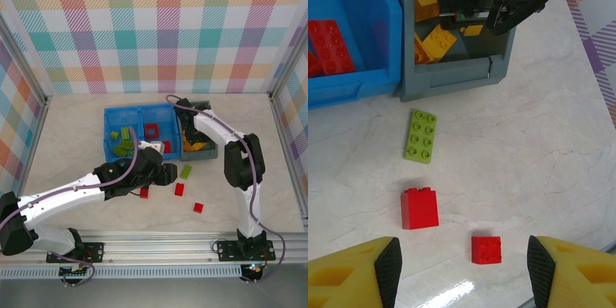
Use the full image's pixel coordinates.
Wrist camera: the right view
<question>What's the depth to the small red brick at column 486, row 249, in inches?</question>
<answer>12.0 in</answer>
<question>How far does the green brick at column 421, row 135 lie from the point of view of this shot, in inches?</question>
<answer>12.2 in</answer>
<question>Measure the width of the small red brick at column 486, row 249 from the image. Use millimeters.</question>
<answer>37 mm</answer>
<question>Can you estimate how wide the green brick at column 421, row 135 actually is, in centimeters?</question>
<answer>3.2 cm</answer>
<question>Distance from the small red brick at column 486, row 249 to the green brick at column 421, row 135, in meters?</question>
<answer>0.160 m</answer>
